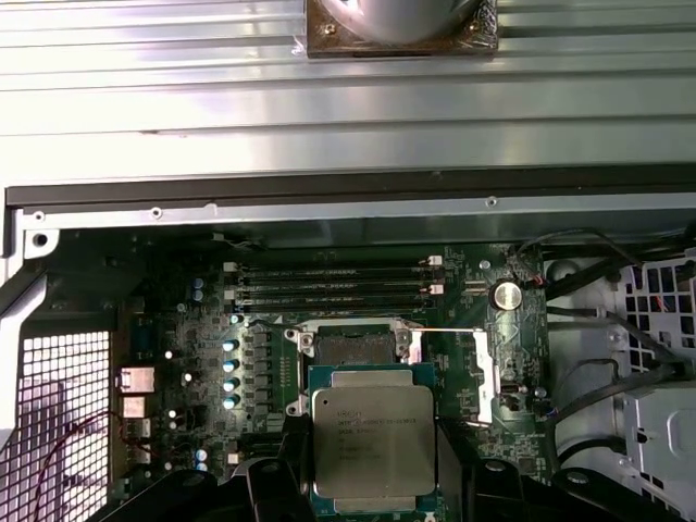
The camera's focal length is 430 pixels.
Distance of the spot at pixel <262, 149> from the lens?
34.9 cm.
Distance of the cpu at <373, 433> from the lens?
14.8 cm.
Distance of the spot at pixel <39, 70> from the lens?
36.2 cm.
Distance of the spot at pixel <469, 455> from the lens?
11.8 cm.
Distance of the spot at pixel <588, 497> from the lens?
9.1 cm.
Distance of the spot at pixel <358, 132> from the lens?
34.9 cm.
